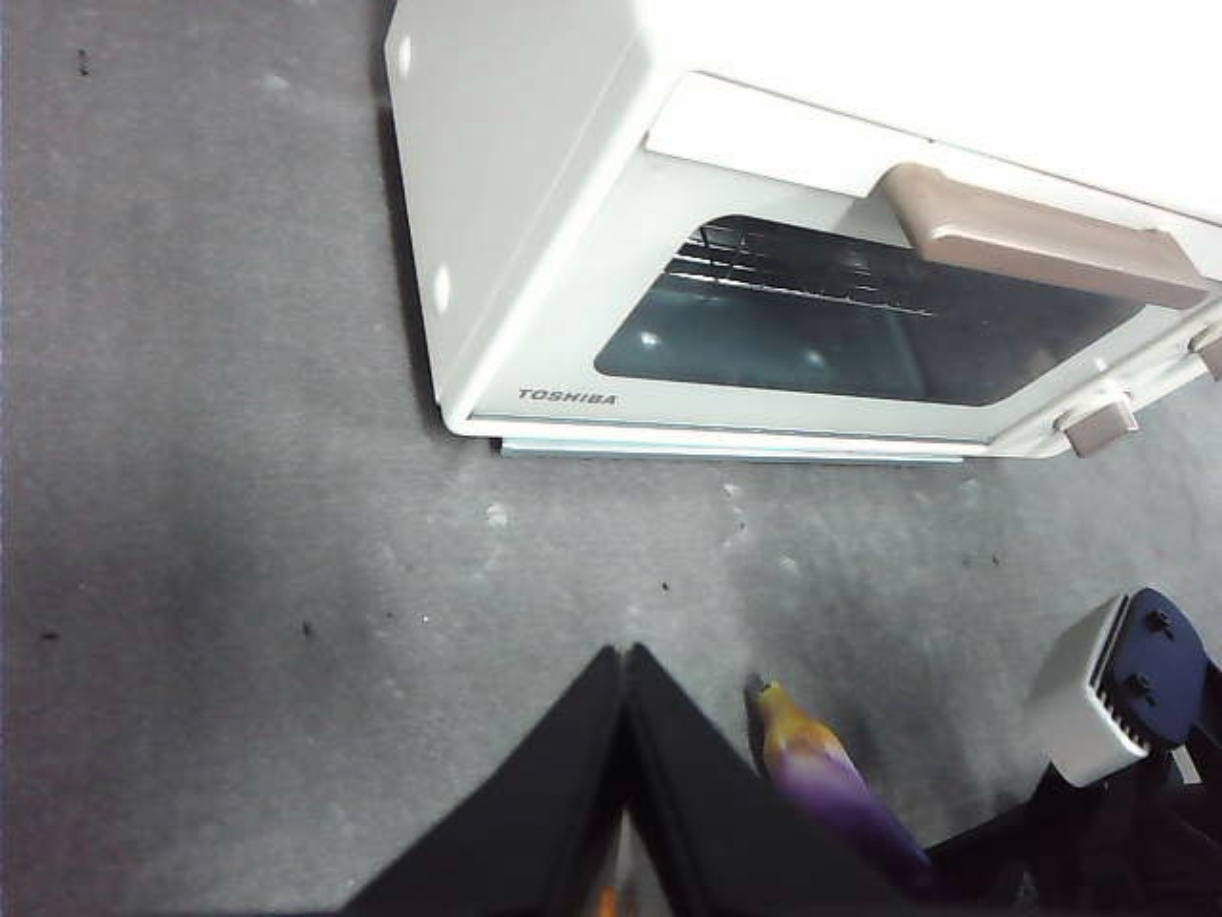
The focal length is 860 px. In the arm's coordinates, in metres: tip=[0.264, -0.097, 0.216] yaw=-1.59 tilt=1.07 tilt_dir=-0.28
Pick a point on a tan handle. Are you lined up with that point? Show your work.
Tan handle: pixel (961, 224)
Where the gripper would land if it went straight down: (360, 913)
Gap right in the image ~ 0.095 m
Gap up in the image ~ 0.142 m
Image right, in the arm's axes = (cos(yaw), sin(yaw)) = (cos(-1.59), sin(-1.59)) = (-0.019, -1.000)
Image up, in the arm's axes = (-sin(yaw), cos(yaw)) = (1.000, -0.019)
Move = gap right * image right + gap up * image up = 0.095 * (-0.019, -1.000) + 0.142 * (1.000, -0.019) = (0.140, -0.098) m
Target = tip + move = (0.264, -0.097) + (0.140, -0.098) = (0.404, -0.195) m
Length of the move = sqrt(0.140**2 + (-0.098)**2) = 0.171 m
Lined up (within 0.02 m)? 0.171 >= 0.02, so no
